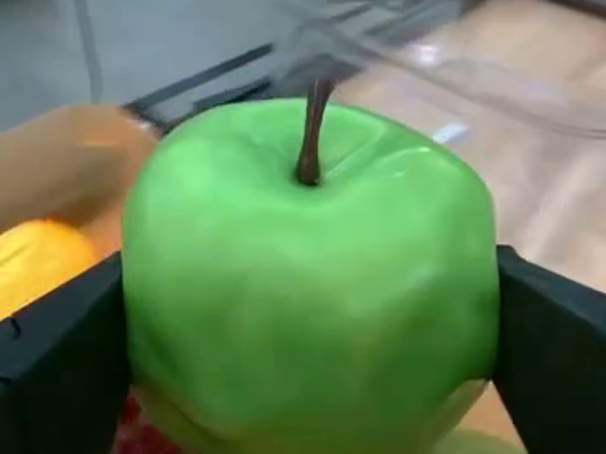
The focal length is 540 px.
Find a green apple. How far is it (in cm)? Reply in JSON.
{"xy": [310, 270], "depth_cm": 7.6}
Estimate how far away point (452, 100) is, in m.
0.381
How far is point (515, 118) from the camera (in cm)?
36.5
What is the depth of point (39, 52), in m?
1.999
